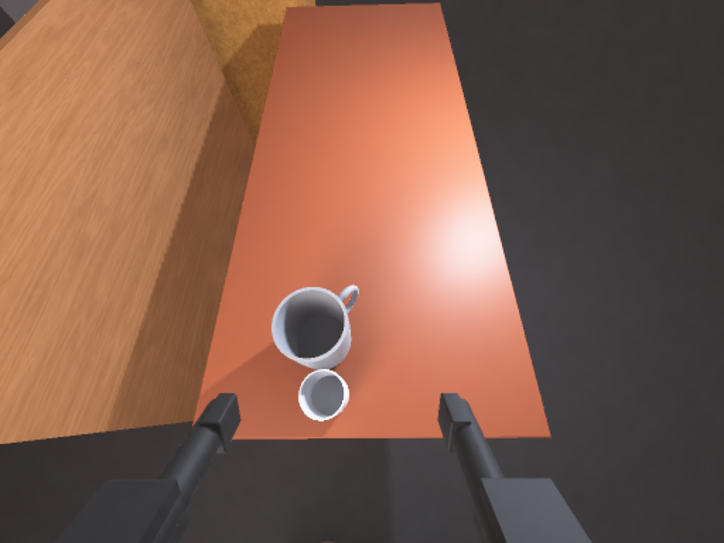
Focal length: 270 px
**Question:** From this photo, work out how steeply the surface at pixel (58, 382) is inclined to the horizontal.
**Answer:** 90°

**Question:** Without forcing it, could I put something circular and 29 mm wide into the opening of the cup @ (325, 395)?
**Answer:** yes

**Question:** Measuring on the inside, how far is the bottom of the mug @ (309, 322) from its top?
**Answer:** 109 mm

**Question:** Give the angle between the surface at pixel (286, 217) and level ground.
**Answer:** 0°

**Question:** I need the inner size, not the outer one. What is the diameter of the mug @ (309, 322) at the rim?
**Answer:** 86 mm

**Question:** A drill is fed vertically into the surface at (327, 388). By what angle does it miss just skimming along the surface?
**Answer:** 90°

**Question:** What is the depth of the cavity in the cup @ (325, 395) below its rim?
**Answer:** 72 mm

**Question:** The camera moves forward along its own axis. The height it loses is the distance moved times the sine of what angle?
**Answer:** 65°

